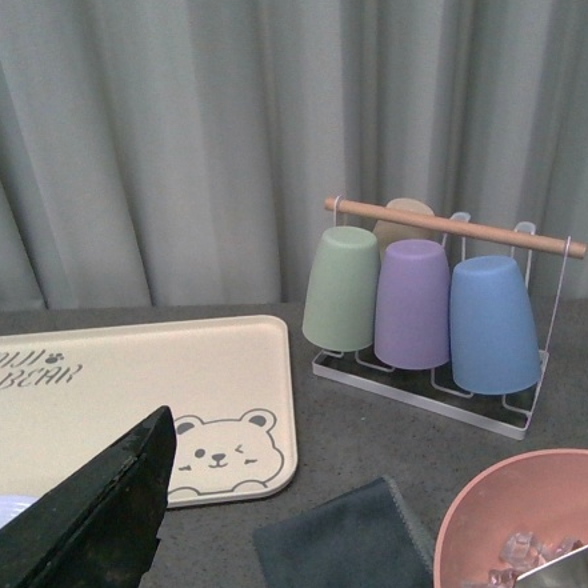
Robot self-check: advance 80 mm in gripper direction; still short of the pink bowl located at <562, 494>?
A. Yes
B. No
A
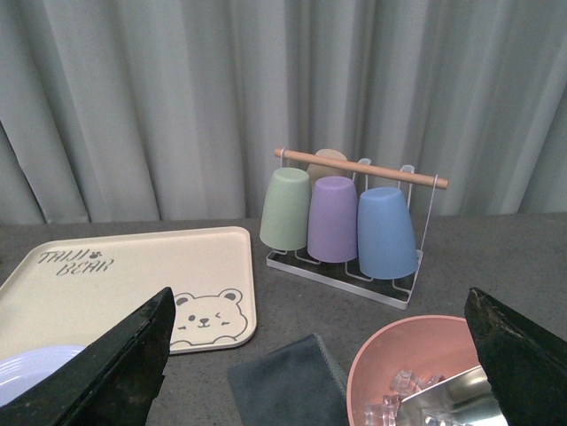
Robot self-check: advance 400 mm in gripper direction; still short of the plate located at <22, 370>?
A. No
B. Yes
A
